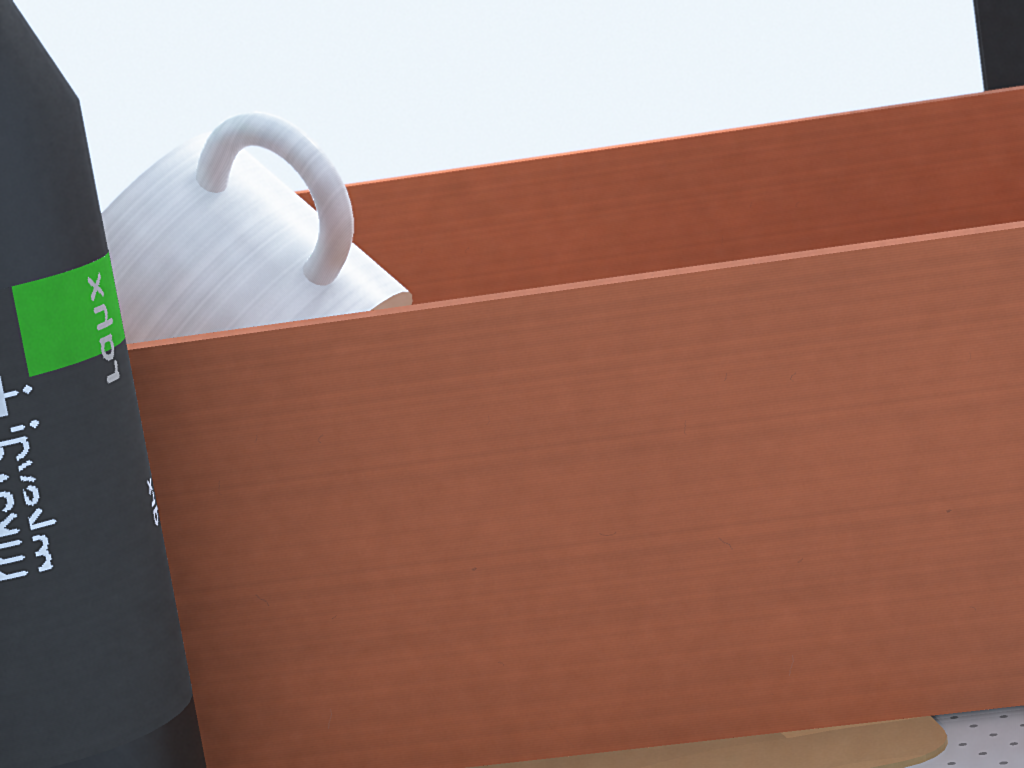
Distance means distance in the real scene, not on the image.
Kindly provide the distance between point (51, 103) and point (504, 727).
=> Around 19.9 centimetres.
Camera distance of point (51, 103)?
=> Around 59.0 centimetres.
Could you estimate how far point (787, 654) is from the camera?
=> Around 65.6 centimetres.
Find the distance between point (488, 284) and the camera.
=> Around 94.1 centimetres.
